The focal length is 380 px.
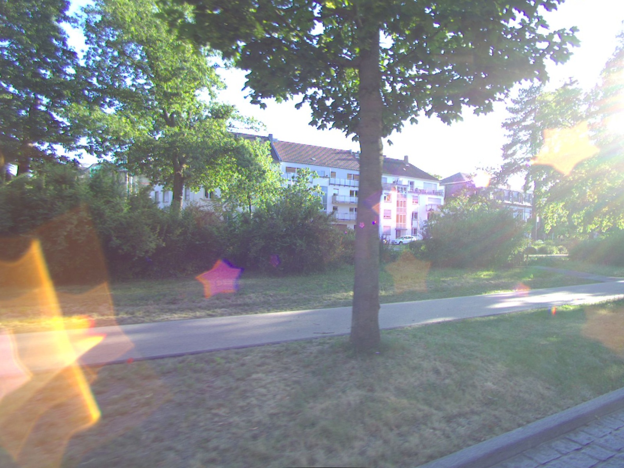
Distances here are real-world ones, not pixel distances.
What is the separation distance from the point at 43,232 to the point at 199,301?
11.7 feet

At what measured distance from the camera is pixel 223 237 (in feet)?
36.4

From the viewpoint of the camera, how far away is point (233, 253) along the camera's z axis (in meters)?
10.7

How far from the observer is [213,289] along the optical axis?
26.1ft

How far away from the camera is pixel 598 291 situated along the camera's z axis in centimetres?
935

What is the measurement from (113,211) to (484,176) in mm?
65794

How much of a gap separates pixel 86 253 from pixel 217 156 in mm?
24322

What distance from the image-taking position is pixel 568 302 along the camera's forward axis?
771cm

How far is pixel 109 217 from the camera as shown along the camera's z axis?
8.10 m

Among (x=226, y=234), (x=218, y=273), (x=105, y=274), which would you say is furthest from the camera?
(x=226, y=234)

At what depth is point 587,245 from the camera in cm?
1854

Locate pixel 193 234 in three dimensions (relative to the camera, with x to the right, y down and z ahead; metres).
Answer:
(-2.92, 0.03, 9.59)

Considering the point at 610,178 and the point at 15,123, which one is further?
the point at 15,123

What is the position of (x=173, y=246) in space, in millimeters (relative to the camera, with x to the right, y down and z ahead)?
(-3335, 289, 9416)

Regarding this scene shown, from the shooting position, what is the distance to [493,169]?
61.1m

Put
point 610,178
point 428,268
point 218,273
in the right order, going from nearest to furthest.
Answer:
point 218,273 → point 428,268 → point 610,178

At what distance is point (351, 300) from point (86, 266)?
5753mm

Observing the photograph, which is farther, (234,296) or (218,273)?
(218,273)

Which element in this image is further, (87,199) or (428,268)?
(428,268)

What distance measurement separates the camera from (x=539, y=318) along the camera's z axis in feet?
20.7

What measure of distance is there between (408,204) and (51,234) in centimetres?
6536

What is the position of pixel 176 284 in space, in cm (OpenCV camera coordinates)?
(-281, 101, 807)

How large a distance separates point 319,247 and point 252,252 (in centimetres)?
201
